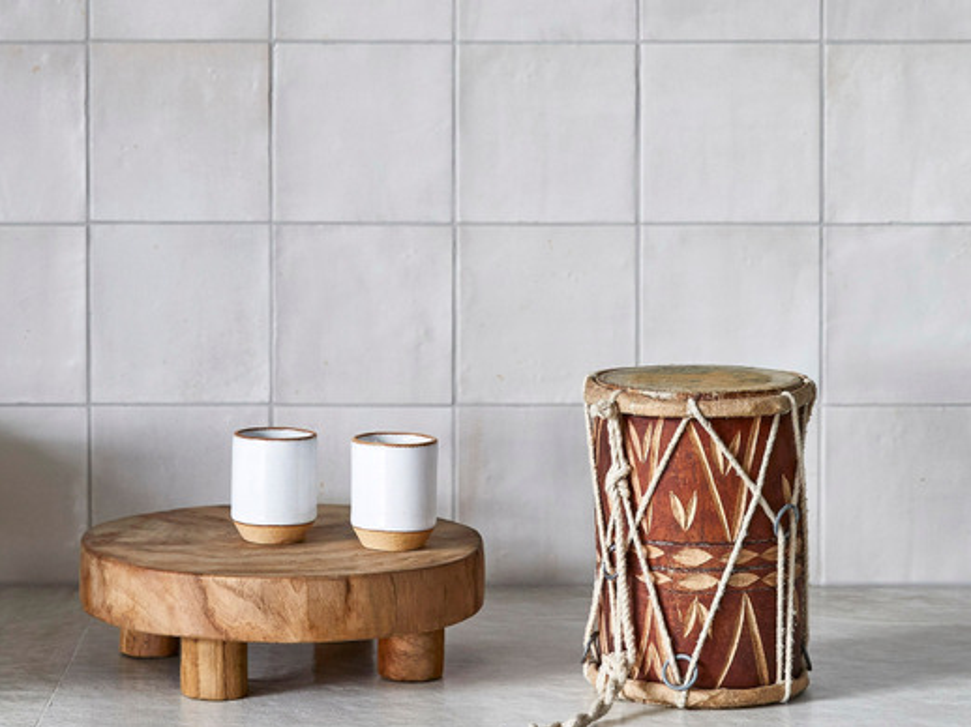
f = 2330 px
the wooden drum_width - 0.1 metres
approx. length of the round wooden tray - 0.2 metres
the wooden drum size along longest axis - 0.2 metres
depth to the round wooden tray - 1.2 metres
